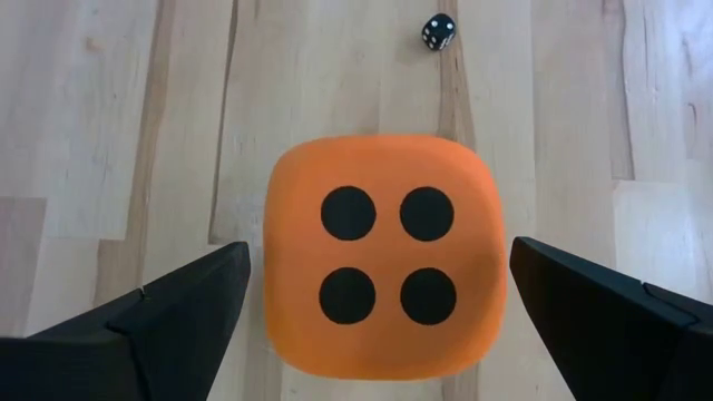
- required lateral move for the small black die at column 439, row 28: right
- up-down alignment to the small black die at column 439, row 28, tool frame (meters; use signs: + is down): -0.073
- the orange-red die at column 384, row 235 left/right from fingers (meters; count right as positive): -0.001
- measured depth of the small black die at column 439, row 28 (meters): 0.196
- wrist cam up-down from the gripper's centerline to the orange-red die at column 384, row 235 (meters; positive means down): -0.005
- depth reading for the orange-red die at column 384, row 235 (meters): 0.113
